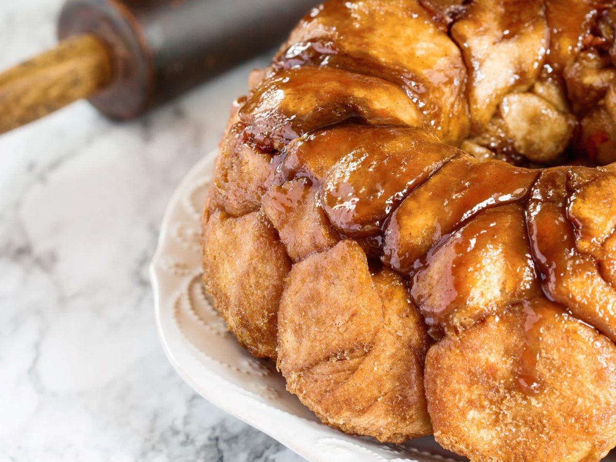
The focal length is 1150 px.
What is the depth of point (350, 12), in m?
0.406
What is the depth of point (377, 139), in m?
0.358
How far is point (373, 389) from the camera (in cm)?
35.3
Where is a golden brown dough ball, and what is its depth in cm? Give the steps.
Position in the image: (354, 345)
Edge pixels: (313, 255), (397, 441)
Size in the image = sqrt((397 - 313)^2 + (441 - 255)^2) = 204 px
True size: about 6.3 cm
Distance = focal length * true size / size in the image = 1150 * 6.3 / 204 = 35.5 cm
